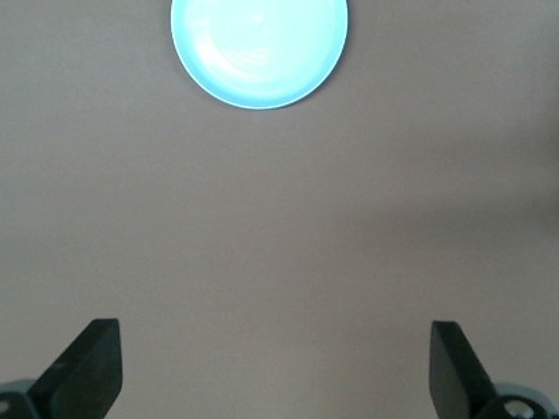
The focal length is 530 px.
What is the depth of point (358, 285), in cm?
59.6
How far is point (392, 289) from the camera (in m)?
0.595
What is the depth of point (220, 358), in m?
0.611
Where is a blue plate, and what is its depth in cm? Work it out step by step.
Location: (259, 16)
Edges: (171, 18), (346, 18)
Span in the image = 346 - 171 = 175 px
Physical span: about 18.6 cm
Depth = focal length * physical span / span in the image = 530 * 18.6 / 175 = 56.3 cm
